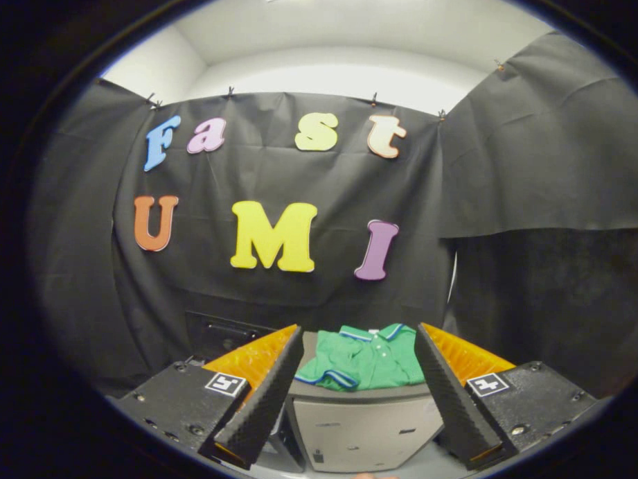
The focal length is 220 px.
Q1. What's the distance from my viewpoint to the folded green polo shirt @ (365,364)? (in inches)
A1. 15.6

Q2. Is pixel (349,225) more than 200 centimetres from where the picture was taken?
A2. No.

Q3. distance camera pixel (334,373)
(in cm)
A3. 32.8

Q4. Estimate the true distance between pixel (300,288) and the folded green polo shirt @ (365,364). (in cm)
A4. 54.5

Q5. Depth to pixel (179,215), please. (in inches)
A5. 36.4

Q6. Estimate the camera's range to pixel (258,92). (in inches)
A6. 36.5

